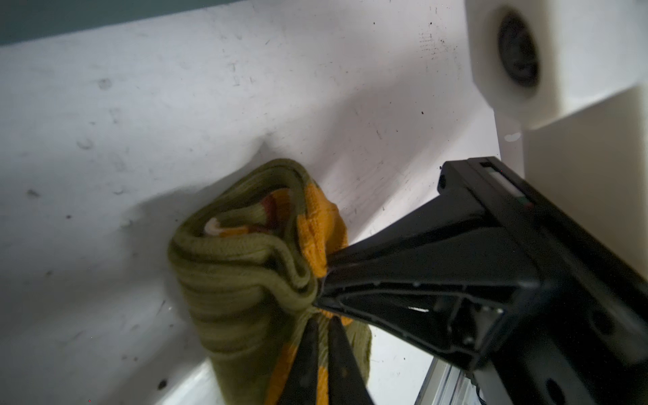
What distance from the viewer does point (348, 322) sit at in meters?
0.112

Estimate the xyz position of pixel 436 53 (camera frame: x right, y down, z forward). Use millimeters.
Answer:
(136, -161, 270)

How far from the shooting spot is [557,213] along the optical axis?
86 mm

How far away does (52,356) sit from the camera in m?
0.071

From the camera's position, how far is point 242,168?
0.353ft

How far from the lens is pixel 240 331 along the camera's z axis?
84 mm

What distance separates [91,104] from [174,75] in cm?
2.8

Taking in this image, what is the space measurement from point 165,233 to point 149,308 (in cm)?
2.7

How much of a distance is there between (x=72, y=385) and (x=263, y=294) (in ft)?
0.214

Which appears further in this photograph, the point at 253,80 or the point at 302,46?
the point at 302,46

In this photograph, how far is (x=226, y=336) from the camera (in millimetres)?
83

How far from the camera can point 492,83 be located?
0.064 metres

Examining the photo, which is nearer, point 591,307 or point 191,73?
point 591,307

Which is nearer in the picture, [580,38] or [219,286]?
[580,38]

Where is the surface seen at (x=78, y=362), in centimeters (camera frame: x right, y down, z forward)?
(-8.1, 5.1, 7.5)

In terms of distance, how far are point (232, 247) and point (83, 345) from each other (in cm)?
5.7

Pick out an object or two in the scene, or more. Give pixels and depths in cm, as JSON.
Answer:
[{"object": "socks", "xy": [241, 277], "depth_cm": 7.8}]

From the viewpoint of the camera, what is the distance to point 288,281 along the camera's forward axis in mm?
84
